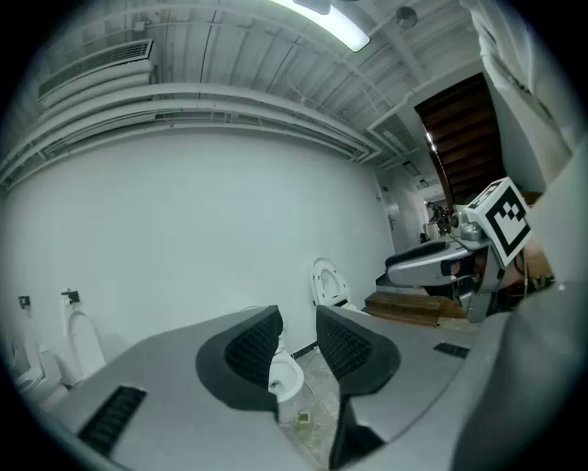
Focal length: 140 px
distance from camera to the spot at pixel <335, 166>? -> 206.1 centimeters
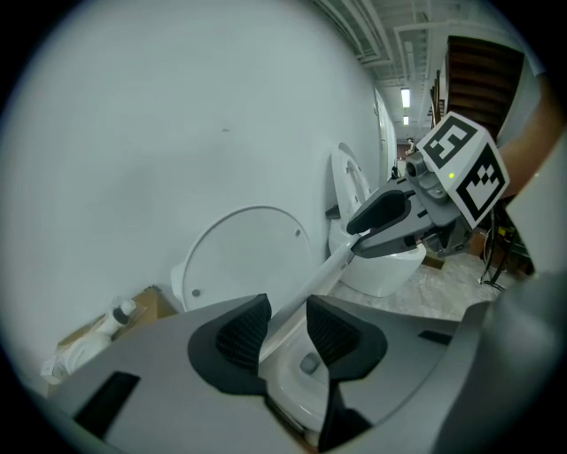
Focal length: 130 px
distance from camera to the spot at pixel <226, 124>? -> 35.7 centimeters
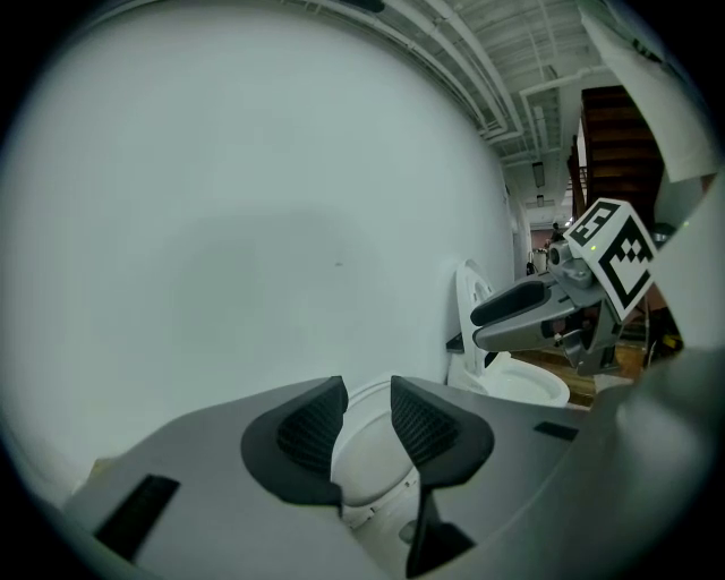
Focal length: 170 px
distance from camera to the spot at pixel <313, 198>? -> 42.3 centimeters
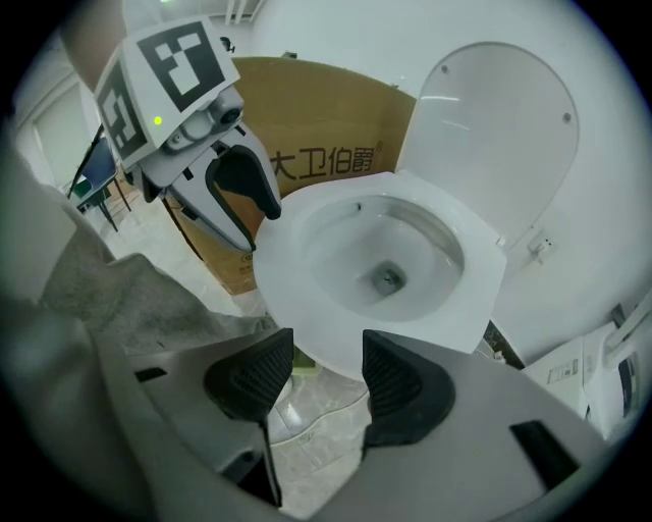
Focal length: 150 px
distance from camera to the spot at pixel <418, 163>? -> 32.5 centimeters
